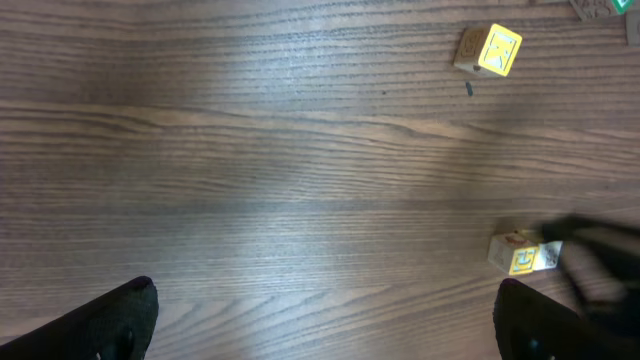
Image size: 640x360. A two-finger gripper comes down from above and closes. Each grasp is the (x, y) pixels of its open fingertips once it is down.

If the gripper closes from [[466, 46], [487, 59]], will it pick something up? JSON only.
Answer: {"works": false, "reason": "too_narrow"}

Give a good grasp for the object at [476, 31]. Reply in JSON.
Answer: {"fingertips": [[464, 0], [492, 95]]}

